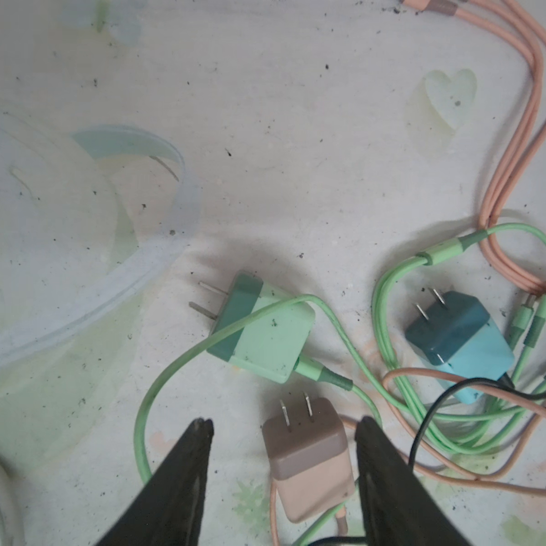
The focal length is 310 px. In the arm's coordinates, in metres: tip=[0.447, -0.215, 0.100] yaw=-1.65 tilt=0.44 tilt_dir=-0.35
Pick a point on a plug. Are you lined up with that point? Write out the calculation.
Plug: at (302, 435)
Spot straight below the gripper: (266, 367)
Error right in the image ≈ 0.018 m
Error up in the image ≈ -0.033 m
Image right, in the arm's axes = (cos(yaw), sin(yaw)) = (cos(-1.65), sin(-1.65)) = (-0.079, -0.997)
Image up, in the arm's axes = (-sin(yaw), cos(yaw)) = (0.997, -0.079)
Move = error right × image right + error up × image up = 0.018 × (-0.079, -0.997) + (-0.033) × (0.997, -0.079) = (-0.034, -0.015) m
New position = tip + move = (0.447, -0.215) + (-0.034, -0.015) = (0.413, -0.230) m
Length of the move = √((-0.034)² + (-0.015)²) = 0.037 m
Lined up (within 0.02 m)? 0.037 ≥ 0.02, so no
